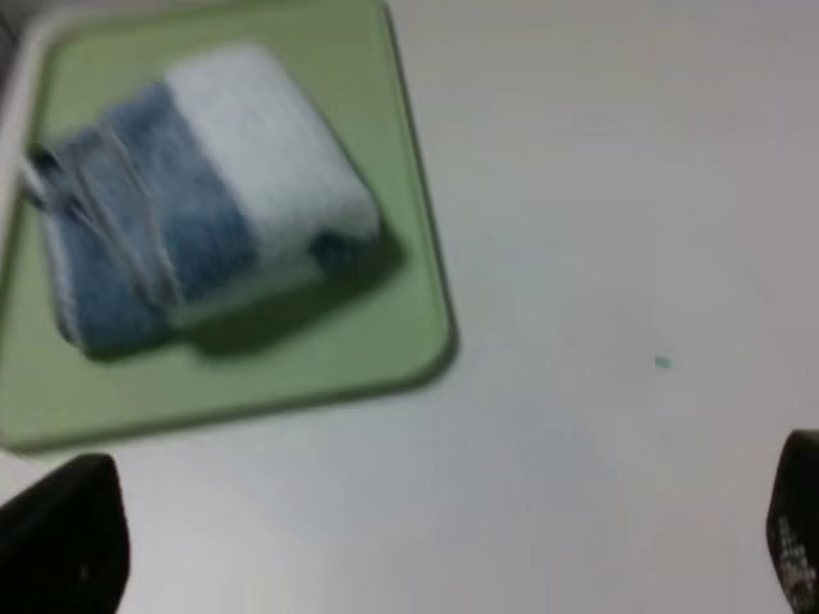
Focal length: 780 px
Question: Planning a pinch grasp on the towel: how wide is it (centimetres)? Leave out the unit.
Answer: 16.9

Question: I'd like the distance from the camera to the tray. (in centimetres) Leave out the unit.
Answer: 42.5

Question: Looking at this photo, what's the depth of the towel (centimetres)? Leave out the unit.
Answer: 40.0

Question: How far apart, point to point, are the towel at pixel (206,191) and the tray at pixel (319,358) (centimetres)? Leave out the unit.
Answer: 10.6

